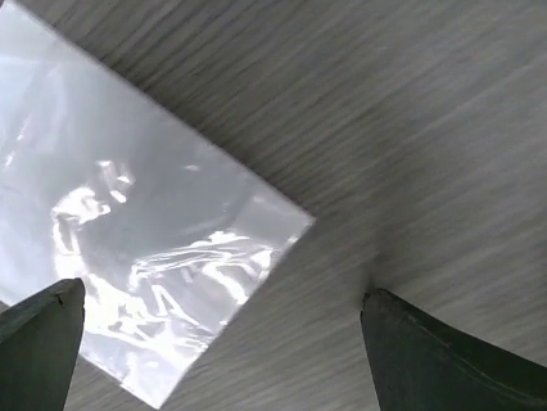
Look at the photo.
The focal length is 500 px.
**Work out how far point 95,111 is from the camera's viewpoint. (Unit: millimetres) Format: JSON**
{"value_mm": 143}

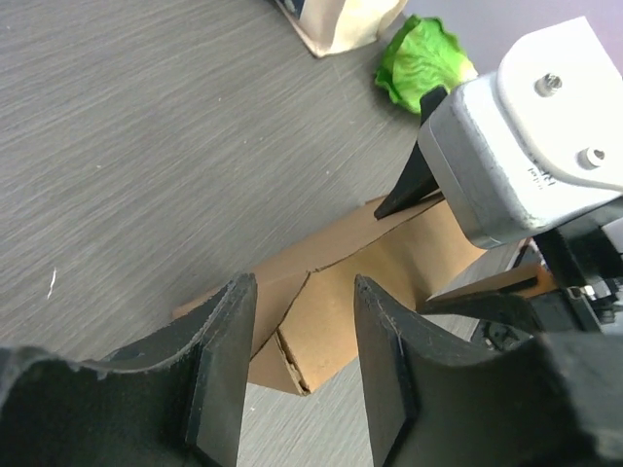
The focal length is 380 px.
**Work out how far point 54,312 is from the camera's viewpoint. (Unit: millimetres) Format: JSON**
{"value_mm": 302}

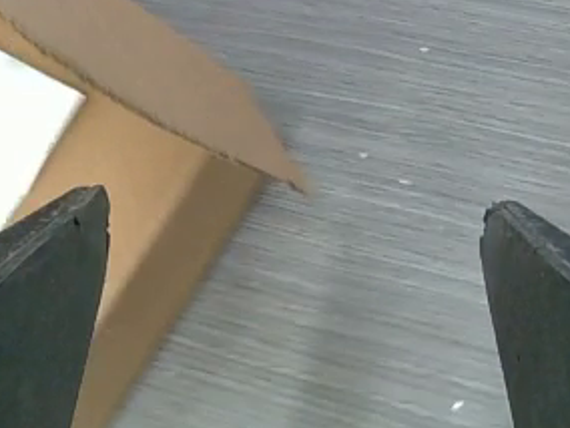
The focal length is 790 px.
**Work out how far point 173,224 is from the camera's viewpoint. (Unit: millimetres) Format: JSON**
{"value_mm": 297}

